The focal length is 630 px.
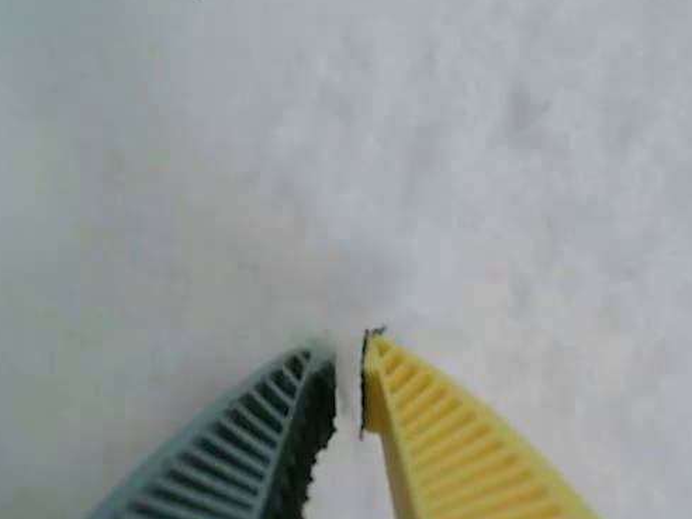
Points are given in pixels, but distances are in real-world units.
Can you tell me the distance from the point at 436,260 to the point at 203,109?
0.241ft

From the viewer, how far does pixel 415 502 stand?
0.285 feet

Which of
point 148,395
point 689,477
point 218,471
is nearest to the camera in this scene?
point 218,471

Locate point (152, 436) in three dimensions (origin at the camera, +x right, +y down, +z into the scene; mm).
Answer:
(-48, 44, 161)

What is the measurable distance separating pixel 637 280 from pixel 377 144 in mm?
71

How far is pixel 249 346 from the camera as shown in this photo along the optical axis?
0.524 feet

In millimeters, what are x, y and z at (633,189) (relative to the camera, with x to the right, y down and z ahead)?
(69, -17, 150)

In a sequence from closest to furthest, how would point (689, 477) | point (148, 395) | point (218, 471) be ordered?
point (218, 471)
point (689, 477)
point (148, 395)

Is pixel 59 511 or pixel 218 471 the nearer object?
pixel 218 471

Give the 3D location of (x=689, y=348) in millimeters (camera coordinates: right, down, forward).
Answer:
(79, 20, 144)

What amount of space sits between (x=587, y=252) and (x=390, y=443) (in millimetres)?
74

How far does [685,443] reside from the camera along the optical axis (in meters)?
0.142

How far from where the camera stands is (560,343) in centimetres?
14.9

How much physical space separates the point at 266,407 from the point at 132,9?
0.124 m

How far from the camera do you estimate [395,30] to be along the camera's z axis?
0.536 ft

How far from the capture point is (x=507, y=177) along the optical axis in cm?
15.5

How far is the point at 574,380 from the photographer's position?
147 mm

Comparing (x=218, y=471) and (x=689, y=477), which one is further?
(x=689, y=477)

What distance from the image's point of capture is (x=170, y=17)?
173 millimetres

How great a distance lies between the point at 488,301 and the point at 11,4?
0.507ft

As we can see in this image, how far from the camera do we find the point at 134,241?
0.549 ft

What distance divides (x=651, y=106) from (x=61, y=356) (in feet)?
0.527
